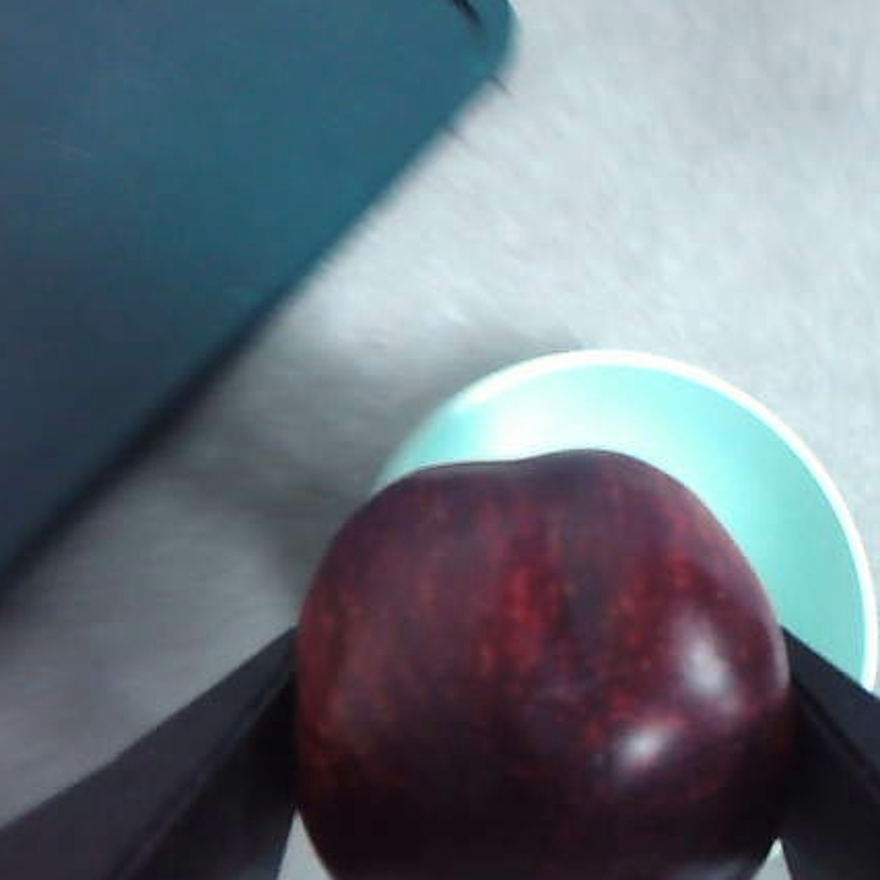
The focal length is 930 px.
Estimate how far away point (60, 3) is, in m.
0.30
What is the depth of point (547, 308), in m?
0.29
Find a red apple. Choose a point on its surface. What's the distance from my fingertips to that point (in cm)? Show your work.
Where the fingertips would meet: at (542, 650), depth ≈ 12.3 cm
Red apple: at (545, 728), depth ≈ 9.3 cm
Forward = object depth − fingertip depth = 9.3 − 12.3 = -3.0 cm
Right of the fingertips ≈ 0.0 cm
Down from the fingertips ≈ 0.0 cm
Total distance = √(forward² + right² + down²) = √((-3.0)² + 0.0² + 0.0²) = 3.0 cm
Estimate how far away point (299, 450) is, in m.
0.27
